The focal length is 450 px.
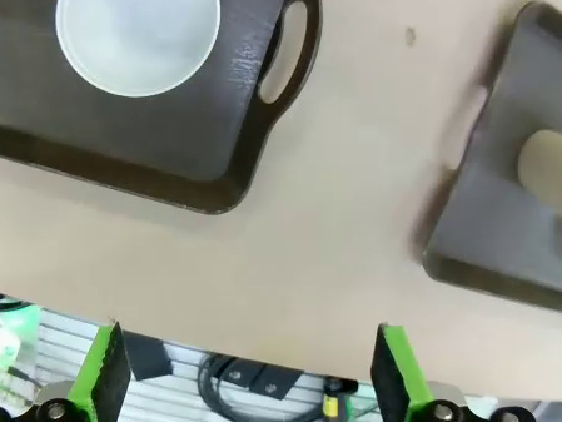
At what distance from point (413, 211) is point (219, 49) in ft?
0.762

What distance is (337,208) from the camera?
0.415m

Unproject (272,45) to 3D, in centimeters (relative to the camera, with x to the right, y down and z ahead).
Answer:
(-0.6, -13.3, 34.9)

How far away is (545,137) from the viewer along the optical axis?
0.384 meters

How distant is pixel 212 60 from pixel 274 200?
134 mm

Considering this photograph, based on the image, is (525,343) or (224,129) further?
(525,343)

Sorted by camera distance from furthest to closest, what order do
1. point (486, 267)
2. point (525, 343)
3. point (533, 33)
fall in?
point (525, 343) > point (486, 267) > point (533, 33)

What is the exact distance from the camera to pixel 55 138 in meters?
0.354

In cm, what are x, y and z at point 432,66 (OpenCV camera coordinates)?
(13.5, -12.6, 37.4)

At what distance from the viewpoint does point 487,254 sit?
1.492ft

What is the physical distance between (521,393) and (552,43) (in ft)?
1.573

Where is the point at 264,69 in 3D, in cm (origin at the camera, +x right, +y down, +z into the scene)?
(-1.2, -11.4, 35.5)

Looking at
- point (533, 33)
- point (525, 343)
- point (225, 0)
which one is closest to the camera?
point (225, 0)

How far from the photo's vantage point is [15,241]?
38.9 centimetres

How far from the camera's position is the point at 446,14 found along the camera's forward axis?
1.171ft

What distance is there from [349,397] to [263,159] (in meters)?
0.449

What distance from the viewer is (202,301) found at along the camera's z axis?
437 millimetres

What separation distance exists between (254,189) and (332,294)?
5.46 inches

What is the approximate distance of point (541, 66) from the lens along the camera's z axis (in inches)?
14.96

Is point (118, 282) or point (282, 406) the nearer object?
point (118, 282)

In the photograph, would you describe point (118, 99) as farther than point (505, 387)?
No

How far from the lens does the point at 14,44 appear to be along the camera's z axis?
1.037ft

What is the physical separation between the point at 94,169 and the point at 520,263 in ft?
1.481
